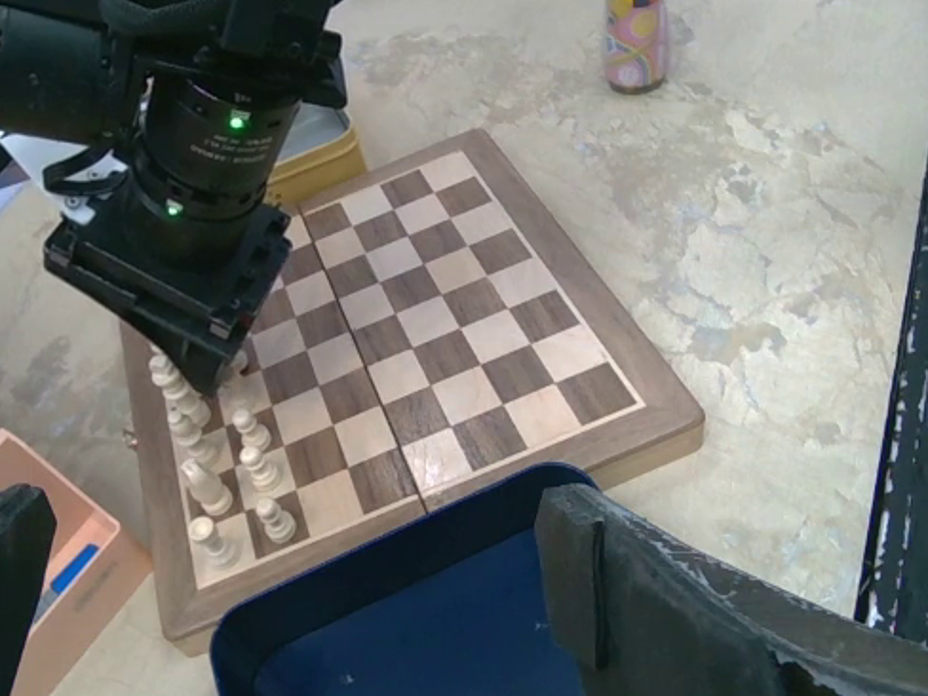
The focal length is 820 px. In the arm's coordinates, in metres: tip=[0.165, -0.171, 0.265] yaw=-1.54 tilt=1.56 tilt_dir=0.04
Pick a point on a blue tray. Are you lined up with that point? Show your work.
Blue tray: at (398, 683)
Going straight down, the gripper lands: below the image
Gap right in the image ≈ -0.042 m
Gap up in the image ≈ 0.061 m
Image right, in the arm's axes = (cos(yaw), sin(yaw)) = (cos(-1.54), sin(-1.54)) = (0.031, -1.000)
Image up, in the arm's axes = (-sin(yaw), cos(yaw)) = (1.000, 0.031)
Move = gap right · image right + gap up · image up = -0.042 · (0.031, -1.000) + 0.061 · (1.000, 0.031) = (0.060, 0.044) m
Goal = tip + move = (0.165, -0.171) + (0.060, 0.044) = (0.225, -0.127) m
Distance to move = √(0.060² + 0.044²) = 0.074 m
Lined up (within 0.02 m)? 0.074 ≥ 0.02, so no
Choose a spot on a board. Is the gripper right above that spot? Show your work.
Board: at (455, 360)
Going straight down, the gripper lands: below the image
Gap right in the image ≈ 0.004 m
Gap up in the image ≈ 0.227 m
Image right, in the arm's axes = (cos(yaw), sin(yaw)) = (cos(-1.54), sin(-1.54)) = (0.031, -1.000)
Image up, in the arm's axes = (-sin(yaw), cos(yaw)) = (1.000, 0.031)
Move = gap right · image right + gap up · image up = 0.004 · (0.031, -1.000) + 0.227 · (1.000, 0.031) = (0.227, 0.003) m
Goal = tip + move = (0.165, -0.171) + (0.227, 0.003) = (0.392, -0.168) m
Distance to move = √(0.227² + 0.003²) = 0.227 m
Lined up (within 0.02 m)? 0.227 ≥ 0.02, so no
